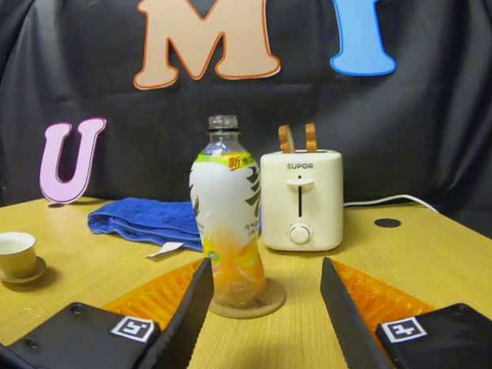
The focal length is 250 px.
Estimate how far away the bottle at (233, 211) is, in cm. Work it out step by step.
Actual size ~ 5.4 cm
Endpoints: (194, 214), (258, 210)
Size in pixels = sqrt((258 - 194)**2 + (214 - 210)**2) = 64 px
Distance from the camera = focal length * actual size / size in pixels = 250 * 5.4 / 64 = 21.1 cm
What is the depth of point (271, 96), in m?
0.566
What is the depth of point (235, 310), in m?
0.204
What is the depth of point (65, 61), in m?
0.584
